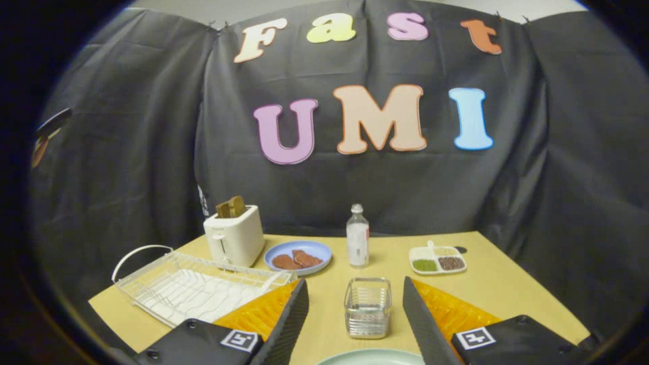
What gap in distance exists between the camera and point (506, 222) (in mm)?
699

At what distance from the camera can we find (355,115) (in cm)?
85.6

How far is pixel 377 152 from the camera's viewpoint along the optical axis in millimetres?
848

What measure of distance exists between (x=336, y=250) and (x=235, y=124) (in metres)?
0.81

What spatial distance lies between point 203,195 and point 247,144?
438 millimetres

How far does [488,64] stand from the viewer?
0.66m

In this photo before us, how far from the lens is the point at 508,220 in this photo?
69.4cm

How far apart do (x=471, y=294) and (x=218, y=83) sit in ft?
4.81

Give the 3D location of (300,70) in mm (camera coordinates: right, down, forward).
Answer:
(-132, -584, 897)

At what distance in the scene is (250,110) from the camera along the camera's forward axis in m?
0.98

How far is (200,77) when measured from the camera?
1031 millimetres

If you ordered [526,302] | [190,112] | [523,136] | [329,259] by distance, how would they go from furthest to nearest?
[190,112] > [523,136] > [329,259] > [526,302]

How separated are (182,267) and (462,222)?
1.05 meters

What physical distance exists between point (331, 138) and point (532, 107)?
3.110 feet

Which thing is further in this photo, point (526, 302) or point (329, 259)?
point (329, 259)

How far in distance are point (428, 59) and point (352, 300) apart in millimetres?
1034

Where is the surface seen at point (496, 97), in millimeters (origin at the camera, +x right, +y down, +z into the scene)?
(710, -447, 676)

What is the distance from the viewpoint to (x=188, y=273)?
0.50 metres

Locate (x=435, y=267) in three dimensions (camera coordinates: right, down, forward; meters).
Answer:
(0.290, 0.260, 0.497)

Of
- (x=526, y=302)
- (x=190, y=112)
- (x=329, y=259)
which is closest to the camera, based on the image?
(x=526, y=302)

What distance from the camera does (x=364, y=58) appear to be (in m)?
0.81

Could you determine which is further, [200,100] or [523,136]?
[200,100]

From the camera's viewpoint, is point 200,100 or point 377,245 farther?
point 200,100
